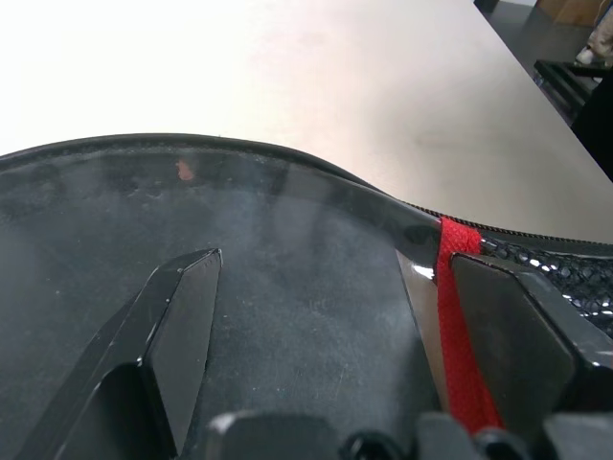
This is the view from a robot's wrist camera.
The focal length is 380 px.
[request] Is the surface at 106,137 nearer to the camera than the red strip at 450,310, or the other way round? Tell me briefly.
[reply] The red strip at 450,310.
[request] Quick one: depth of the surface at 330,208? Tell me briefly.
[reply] Close to 0.134 metres.
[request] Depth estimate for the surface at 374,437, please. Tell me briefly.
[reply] Its depth is about 0.069 metres.
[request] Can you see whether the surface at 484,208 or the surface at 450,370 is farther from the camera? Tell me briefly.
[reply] The surface at 484,208, it's more distant.
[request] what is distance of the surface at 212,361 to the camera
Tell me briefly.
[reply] Roughly 0.096 metres from the viewpoint.
